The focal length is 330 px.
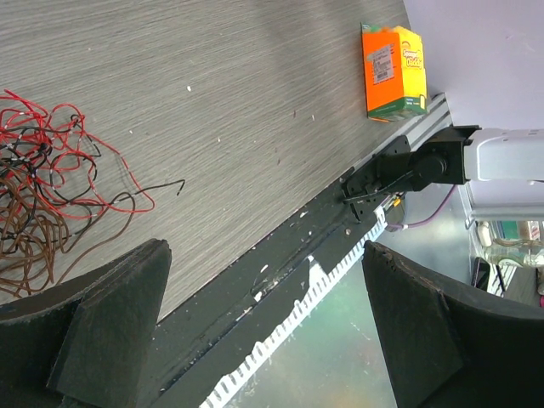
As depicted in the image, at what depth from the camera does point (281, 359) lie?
41.9cm

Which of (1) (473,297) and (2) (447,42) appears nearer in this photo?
(1) (473,297)

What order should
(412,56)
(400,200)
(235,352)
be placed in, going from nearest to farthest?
1. (235,352)
2. (412,56)
3. (400,200)

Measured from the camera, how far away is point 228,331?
373mm

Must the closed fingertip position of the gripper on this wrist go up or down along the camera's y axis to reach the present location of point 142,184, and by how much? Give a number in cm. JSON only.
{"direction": "up", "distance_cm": 3.9}

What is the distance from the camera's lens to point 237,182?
387 mm

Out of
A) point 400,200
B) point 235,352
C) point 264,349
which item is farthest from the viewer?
point 400,200

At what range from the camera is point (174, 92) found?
34.2cm

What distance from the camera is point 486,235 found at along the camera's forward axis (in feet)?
2.636

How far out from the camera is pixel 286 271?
1.409 feet

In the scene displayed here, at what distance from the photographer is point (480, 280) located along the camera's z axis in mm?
794

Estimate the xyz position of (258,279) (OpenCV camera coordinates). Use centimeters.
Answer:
(-1.7, 8.8, 40.2)

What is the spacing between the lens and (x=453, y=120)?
750mm

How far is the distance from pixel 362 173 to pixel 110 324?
474mm

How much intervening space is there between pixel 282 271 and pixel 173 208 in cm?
16.3

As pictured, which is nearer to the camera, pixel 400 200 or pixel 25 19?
pixel 25 19

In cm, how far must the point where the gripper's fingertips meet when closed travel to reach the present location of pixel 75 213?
21.3

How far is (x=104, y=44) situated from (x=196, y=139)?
119mm

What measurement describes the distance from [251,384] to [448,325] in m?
0.366

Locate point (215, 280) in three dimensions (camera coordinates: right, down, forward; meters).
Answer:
(-0.063, 0.081, 0.366)

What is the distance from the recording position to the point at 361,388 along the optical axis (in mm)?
516

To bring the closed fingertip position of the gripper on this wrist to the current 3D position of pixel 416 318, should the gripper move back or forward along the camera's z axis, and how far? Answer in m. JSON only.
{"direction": "back", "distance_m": 0.054}

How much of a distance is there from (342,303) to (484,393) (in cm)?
44.2

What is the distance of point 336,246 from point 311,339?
0.134 m

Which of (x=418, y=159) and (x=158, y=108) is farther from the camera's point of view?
(x=418, y=159)

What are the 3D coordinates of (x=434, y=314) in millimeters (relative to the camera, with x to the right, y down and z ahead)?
(42, 28, 85)

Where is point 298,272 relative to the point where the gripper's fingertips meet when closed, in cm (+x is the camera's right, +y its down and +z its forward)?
(3.8, 7.0, 29.2)
